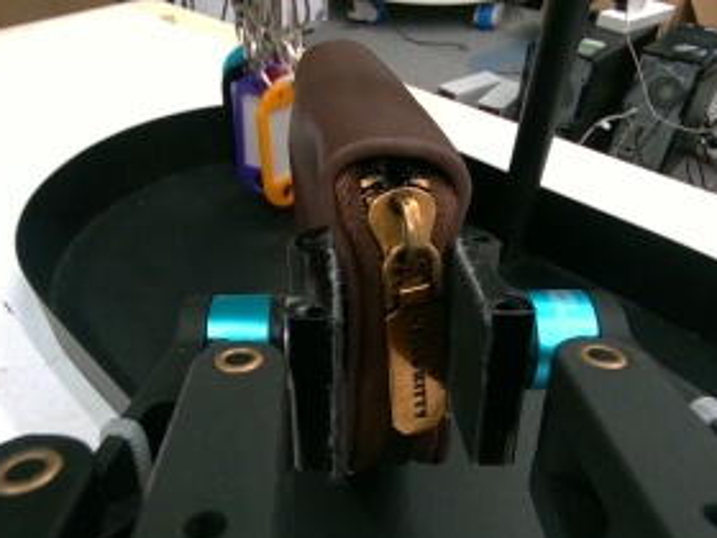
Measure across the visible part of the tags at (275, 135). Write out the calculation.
True size: about 4.7 cm
Edge pixels: (275, 80), (275, 206)
Size in the image = 206 - 80 = 126 px
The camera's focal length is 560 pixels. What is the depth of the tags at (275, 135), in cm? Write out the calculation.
Distance = focal length * true size / size in the image = 560 * 4.7 / 126 = 20.9 cm
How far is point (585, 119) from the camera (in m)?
1.342
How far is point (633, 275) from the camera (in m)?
0.193
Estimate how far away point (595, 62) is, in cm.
124.9
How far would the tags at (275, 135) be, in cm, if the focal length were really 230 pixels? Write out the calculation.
Distance = focal length * true size / size in the image = 230 * 4.7 / 126 = 8.6 cm
